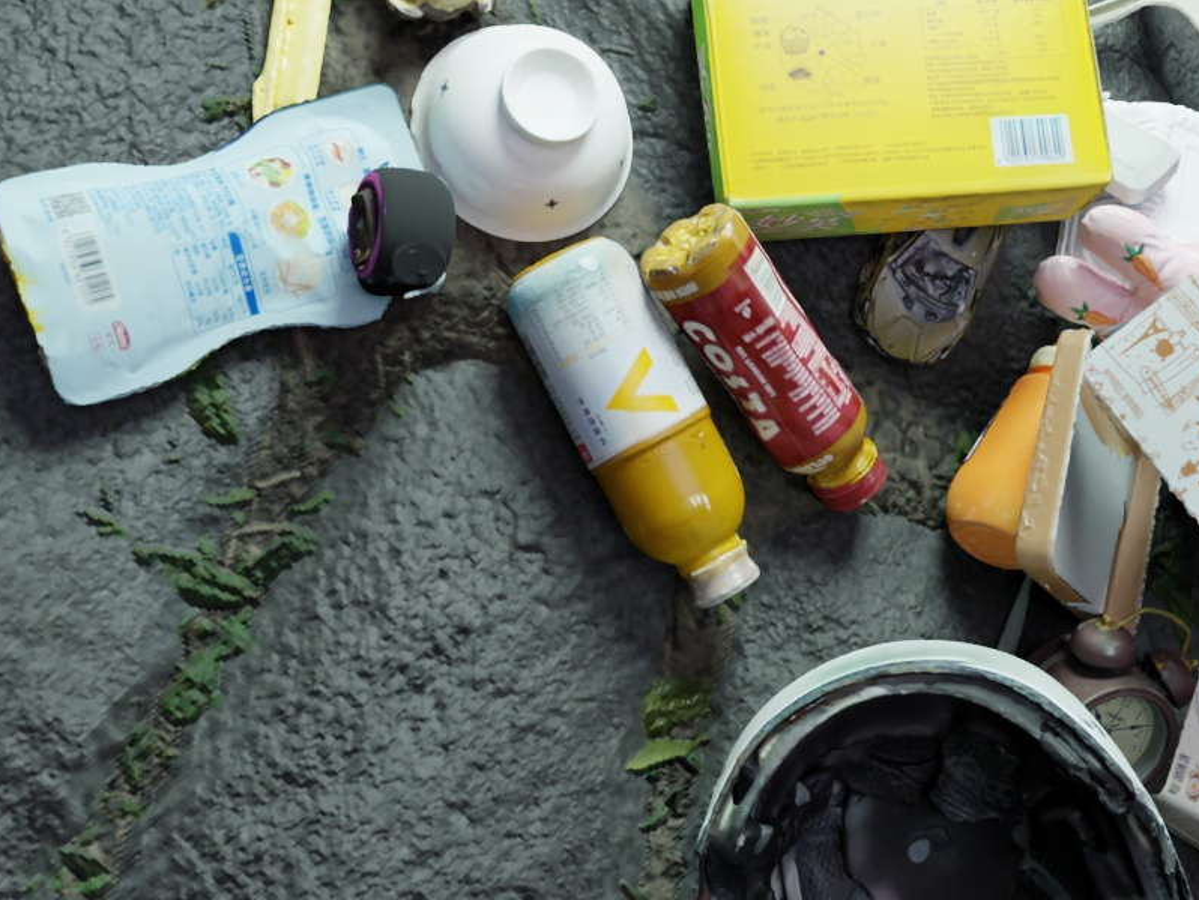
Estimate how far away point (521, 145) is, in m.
0.666
